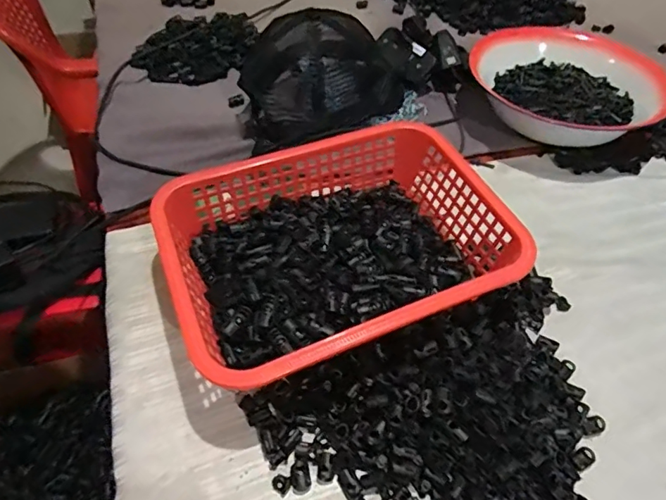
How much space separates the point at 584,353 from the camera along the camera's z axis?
463 mm

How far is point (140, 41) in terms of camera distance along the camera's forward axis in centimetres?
71.7

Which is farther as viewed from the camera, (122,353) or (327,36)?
(327,36)

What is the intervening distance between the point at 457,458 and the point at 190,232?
309mm

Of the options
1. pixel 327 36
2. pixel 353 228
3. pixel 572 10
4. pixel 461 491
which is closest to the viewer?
pixel 461 491

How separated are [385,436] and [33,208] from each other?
0.662 meters

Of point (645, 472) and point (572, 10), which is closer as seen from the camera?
point (645, 472)

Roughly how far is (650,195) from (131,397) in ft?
2.021

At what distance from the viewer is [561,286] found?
50.8 centimetres

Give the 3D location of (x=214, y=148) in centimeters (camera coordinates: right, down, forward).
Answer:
(-14.3, -12.1, 59.7)

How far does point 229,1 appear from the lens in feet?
2.648

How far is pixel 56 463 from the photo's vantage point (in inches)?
29.37

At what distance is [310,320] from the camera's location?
39.1 centimetres

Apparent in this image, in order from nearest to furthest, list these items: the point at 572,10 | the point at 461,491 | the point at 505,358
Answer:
the point at 461,491
the point at 505,358
the point at 572,10

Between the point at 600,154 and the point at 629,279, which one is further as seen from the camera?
the point at 600,154

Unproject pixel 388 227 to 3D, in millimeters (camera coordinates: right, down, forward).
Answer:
(56, -22, 497)

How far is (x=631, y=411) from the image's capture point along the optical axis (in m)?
0.433

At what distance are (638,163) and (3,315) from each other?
2.780 ft

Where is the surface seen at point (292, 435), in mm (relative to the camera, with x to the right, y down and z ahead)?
(-32, 148, 395)

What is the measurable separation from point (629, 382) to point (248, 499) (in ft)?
1.142

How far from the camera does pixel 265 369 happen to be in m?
0.352

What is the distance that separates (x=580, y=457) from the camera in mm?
402

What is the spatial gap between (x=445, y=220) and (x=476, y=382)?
0.609 ft
